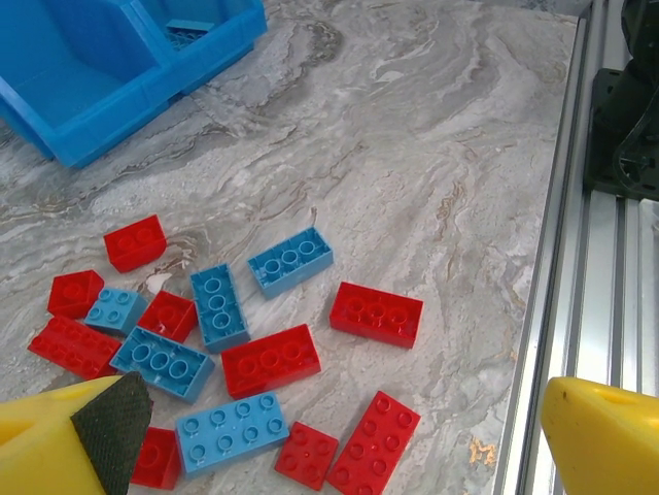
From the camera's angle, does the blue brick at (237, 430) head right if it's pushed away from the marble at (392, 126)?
No
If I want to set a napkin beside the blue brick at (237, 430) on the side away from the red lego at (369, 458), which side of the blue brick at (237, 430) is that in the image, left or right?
Left
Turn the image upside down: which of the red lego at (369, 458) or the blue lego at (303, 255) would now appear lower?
The blue lego
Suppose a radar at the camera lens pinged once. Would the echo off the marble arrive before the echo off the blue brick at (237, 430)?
No
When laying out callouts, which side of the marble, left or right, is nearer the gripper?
Left
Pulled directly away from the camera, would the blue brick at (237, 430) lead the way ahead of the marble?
No
